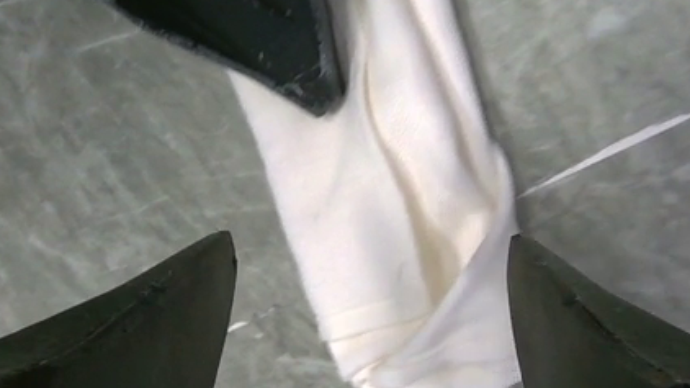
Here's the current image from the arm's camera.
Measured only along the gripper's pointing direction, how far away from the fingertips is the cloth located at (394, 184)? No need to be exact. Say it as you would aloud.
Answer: Six centimetres.
